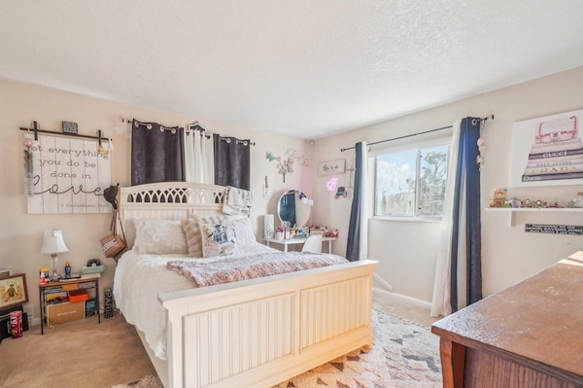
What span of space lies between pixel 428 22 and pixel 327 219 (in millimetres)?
3066

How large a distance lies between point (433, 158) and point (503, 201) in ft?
2.94

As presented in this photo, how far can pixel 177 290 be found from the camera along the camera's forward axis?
161 centimetres

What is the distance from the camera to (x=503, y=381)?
25.1 inches

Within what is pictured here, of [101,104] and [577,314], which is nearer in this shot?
[577,314]

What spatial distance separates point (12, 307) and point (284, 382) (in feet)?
8.24

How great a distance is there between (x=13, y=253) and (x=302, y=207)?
10.9ft

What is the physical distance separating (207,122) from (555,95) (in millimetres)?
3556

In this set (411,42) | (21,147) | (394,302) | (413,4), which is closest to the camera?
(413,4)

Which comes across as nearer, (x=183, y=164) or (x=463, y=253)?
(x=463, y=253)

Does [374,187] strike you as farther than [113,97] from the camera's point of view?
Yes

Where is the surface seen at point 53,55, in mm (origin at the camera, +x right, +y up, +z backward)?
(-1769, 1027, -2015)

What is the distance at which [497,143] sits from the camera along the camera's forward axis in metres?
2.66

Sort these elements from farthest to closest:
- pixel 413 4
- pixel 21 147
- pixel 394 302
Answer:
1. pixel 394 302
2. pixel 21 147
3. pixel 413 4

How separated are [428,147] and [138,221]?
3.33m

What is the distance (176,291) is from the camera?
5.08 ft

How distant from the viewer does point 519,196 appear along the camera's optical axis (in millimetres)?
2516

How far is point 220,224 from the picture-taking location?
9.15 ft

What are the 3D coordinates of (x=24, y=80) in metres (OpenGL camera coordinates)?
(-2.41, 1.03, -2.44)

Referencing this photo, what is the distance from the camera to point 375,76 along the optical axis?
2.36m

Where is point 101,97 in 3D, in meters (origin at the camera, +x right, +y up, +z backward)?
(-2.00, 1.01, -2.86)

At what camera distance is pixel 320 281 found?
1.95m

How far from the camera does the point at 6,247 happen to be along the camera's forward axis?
97.8 inches
